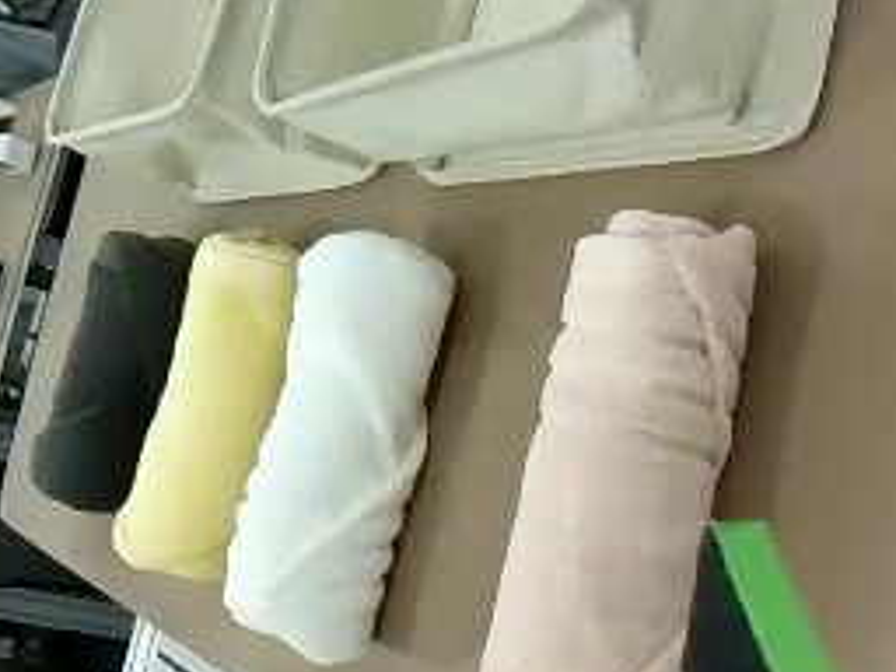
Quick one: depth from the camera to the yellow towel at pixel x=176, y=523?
Approx. 74.7 centimetres
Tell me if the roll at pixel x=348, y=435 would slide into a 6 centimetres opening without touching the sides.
Nope
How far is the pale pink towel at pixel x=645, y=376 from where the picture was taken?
Approx. 46.0 centimetres
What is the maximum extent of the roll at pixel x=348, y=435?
Approx. 20.7 centimetres
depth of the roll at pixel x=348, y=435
Approx. 61.5 centimetres
